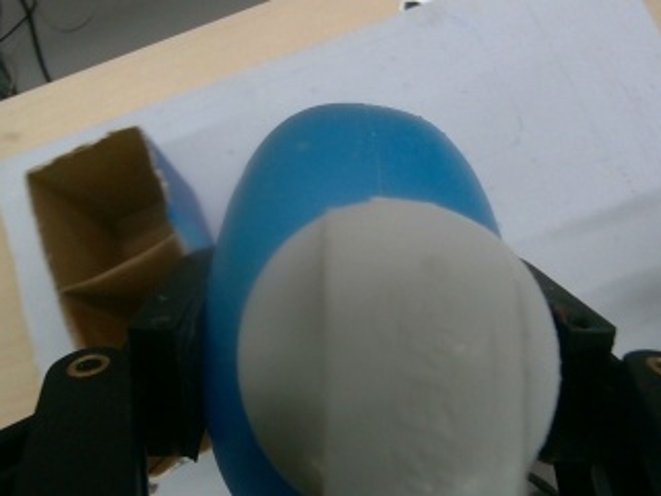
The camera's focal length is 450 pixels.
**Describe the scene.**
A blue bottle with a large white cap is between two black gripper fingers, seen from close above. A cardboard box with a blue outer side stands to the left on a white surface. Pale wood shows around the edge of that surface, and some dark cables are visible in the top left corner.

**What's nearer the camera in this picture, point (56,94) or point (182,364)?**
Point (182,364)

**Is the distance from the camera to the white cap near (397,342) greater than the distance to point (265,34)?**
No

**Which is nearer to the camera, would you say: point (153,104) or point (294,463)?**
Point (294,463)

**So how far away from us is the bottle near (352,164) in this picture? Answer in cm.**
7.9cm

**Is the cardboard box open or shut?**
Open at the top

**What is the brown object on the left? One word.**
Box

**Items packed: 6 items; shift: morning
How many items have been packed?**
6 items

